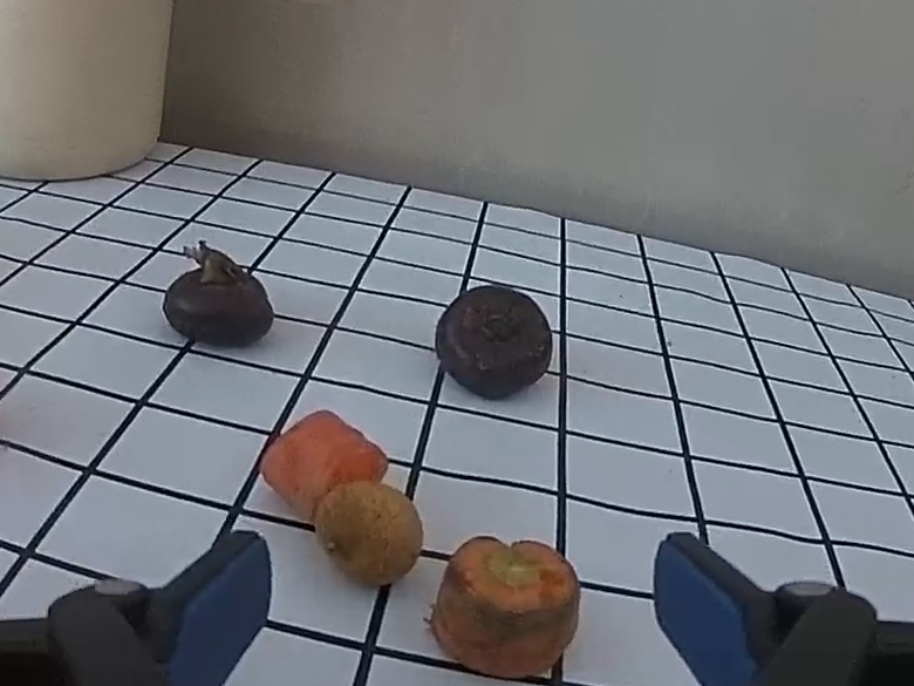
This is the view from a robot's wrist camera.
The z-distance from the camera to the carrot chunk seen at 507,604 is 0.198 meters.
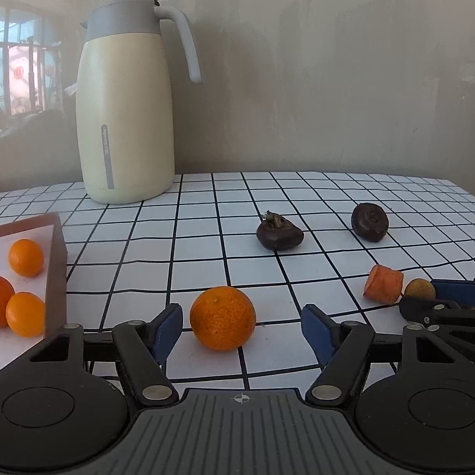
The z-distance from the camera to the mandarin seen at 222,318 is 0.157 meters.
